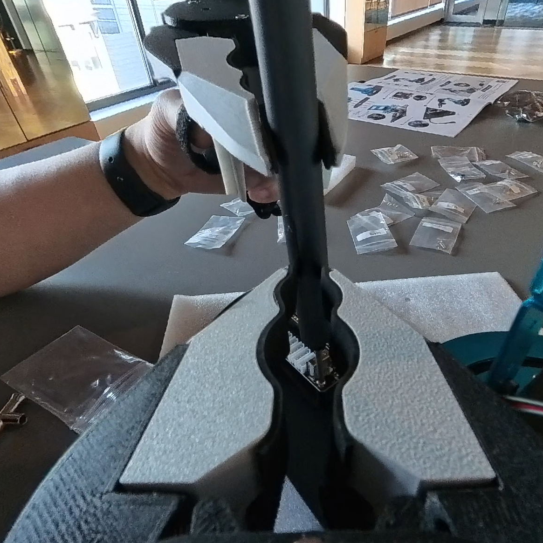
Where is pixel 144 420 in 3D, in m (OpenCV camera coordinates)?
(-0.025, 0.030, 0.076)

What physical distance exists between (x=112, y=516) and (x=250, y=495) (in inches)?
0.95

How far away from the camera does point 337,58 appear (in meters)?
0.16

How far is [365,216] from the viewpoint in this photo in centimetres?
40.9

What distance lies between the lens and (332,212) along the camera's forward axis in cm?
42.6

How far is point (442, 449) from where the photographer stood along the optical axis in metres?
0.06

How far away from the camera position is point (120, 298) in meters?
0.34

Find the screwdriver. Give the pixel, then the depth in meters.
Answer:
[284, 48], 0.109 meters

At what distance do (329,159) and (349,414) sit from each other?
0.278 ft

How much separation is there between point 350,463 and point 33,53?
354.0 centimetres

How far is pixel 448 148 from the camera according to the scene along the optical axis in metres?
0.54

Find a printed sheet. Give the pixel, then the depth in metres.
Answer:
[429, 101], 0.710 metres

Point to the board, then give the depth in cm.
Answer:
(311,367), 21.1 cm

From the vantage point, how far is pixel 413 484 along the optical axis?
0.06 m

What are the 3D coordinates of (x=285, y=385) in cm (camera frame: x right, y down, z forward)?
(1.1, 7.4, 23.6)

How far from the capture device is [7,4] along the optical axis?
2.77 meters
